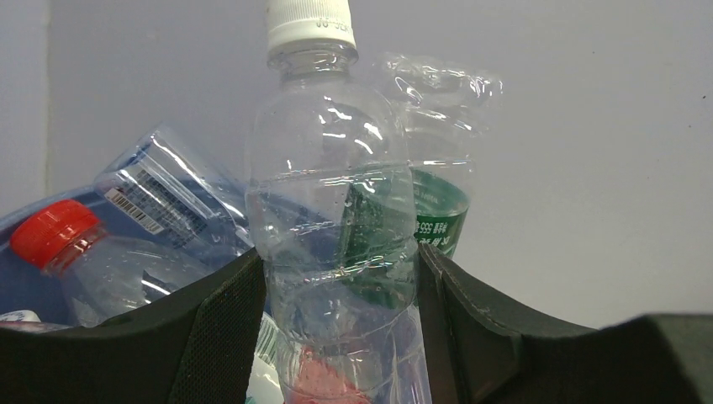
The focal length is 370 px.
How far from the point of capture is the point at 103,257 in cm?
16.8

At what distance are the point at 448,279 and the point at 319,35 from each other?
0.287 ft

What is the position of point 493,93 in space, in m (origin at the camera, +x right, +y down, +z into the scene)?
(0.129, -0.109, 0.350)

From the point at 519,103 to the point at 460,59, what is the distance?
0.08 metres

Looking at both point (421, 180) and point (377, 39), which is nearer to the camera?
point (421, 180)

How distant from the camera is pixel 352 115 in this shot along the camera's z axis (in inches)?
4.96

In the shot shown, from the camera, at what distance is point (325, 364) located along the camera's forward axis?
0.13 meters

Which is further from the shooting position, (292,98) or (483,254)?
(483,254)

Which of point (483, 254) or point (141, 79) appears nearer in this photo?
point (141, 79)

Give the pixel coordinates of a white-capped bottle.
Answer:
(332,194)

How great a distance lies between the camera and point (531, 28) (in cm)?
31.8

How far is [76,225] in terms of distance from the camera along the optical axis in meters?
0.16

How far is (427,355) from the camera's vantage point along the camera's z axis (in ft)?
0.40

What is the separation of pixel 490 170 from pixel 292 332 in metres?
0.33

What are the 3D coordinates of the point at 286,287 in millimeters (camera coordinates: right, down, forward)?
(-25, 28, 126)

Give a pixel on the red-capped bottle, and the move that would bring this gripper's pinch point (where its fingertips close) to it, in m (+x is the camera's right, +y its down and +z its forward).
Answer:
(92, 252), offset (-0.115, 0.003, 0.016)

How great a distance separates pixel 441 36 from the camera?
0.32 metres

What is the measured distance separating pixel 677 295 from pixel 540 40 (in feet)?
1.57

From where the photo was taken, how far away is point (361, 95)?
0.434 ft
